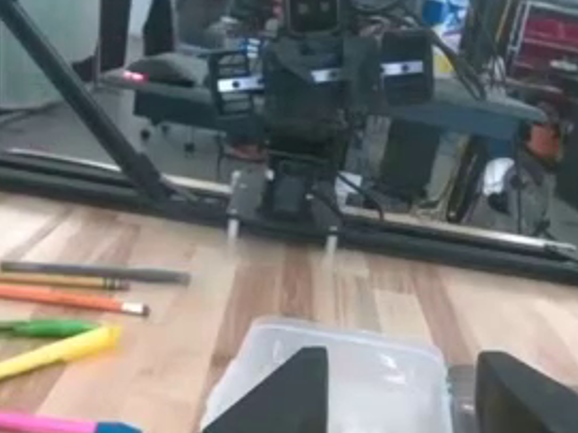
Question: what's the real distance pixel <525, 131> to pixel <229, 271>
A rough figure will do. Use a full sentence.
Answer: Measured point to point, pixel <525, 131> and pixel <229, 271> are 85 cm apart.

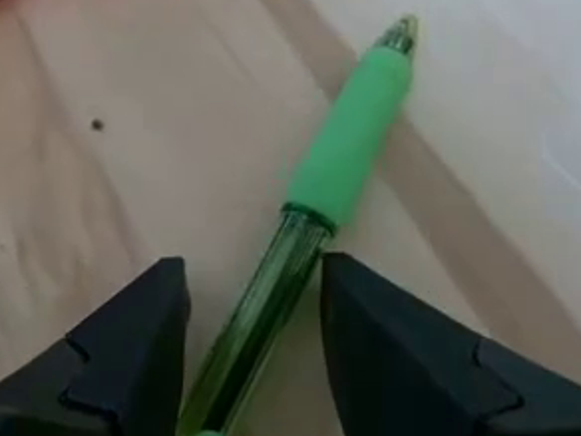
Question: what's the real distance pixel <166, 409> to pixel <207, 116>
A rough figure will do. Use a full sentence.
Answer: Measured point to point, pixel <166, 409> and pixel <207, 116> are 6 cm apart.

